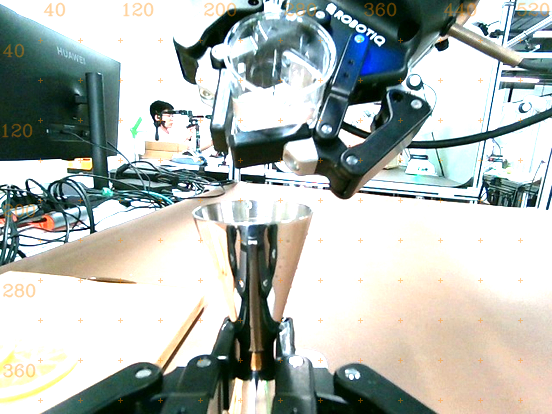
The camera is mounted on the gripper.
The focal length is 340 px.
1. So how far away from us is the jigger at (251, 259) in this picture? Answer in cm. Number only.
11.4
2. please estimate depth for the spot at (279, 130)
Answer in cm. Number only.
17.2
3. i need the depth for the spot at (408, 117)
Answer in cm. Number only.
18.5
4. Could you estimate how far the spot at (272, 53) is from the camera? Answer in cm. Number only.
17.4
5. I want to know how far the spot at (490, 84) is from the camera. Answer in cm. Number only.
178.4
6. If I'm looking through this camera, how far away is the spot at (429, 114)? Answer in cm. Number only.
18.7
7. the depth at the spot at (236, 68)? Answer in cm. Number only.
17.4
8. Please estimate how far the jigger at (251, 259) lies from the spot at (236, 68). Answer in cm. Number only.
10.9
